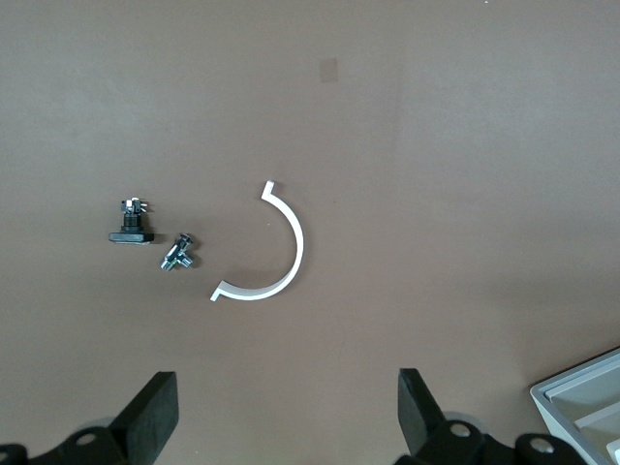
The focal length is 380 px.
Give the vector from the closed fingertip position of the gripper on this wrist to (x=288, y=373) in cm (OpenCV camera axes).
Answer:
(-2.9, 15.3, 42.6)

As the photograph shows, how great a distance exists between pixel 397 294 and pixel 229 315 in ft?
0.841

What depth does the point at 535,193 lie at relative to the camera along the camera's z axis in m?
0.522

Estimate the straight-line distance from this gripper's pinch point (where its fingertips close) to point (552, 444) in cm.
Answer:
10.0

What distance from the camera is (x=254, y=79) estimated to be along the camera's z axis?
49.9cm

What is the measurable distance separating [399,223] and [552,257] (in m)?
0.230

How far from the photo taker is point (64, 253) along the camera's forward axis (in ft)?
1.825

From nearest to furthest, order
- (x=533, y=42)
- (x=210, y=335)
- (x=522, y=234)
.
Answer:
1. (x=533, y=42)
2. (x=522, y=234)
3. (x=210, y=335)

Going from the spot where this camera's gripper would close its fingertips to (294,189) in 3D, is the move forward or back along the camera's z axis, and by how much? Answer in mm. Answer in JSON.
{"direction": "forward", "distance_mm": 365}

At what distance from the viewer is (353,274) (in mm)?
554

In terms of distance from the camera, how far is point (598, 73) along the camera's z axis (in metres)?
0.487

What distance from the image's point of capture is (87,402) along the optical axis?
611mm

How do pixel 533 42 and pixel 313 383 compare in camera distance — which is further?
pixel 313 383

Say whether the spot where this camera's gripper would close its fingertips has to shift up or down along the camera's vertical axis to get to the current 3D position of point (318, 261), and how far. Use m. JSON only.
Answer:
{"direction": "up", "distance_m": 0.027}

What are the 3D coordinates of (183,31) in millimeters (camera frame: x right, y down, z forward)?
(-170, -269, 488)

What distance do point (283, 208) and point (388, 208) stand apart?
0.488 feet

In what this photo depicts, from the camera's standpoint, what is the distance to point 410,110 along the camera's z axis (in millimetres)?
502

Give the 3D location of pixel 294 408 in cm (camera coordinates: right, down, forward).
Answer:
(-3.1, 27.7, 60.4)

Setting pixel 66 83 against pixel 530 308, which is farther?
pixel 530 308

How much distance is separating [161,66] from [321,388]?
526 mm

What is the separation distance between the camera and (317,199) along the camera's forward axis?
1.742 feet

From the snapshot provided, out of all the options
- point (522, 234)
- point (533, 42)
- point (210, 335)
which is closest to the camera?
point (533, 42)

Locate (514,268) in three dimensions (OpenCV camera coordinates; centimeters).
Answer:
(29.5, 4.7, 54.6)

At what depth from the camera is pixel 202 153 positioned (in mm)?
521

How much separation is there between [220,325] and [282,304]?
4.02 inches

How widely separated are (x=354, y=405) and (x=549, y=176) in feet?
1.472
